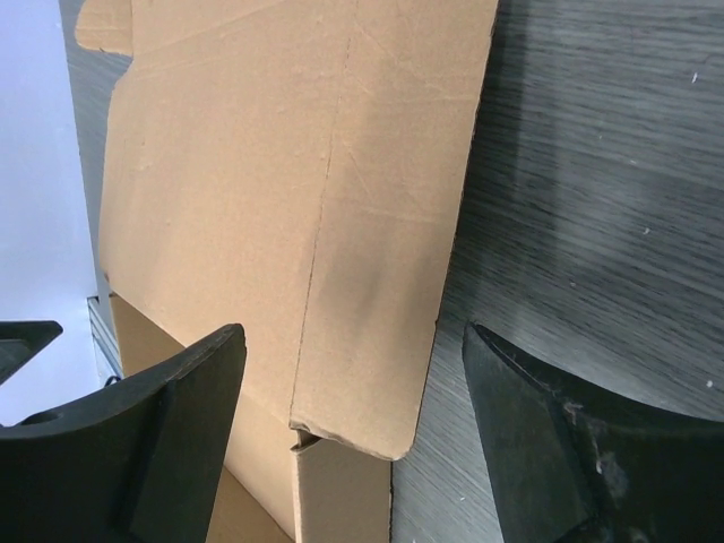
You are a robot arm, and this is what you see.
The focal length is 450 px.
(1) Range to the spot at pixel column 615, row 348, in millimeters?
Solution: 140 millimeters
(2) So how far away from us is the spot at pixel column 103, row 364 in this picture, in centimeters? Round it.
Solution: 75 centimeters
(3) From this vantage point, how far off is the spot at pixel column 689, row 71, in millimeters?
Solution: 112 millimeters
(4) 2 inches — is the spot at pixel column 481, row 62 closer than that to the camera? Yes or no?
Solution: no
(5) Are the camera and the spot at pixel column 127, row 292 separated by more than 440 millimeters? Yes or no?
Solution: no
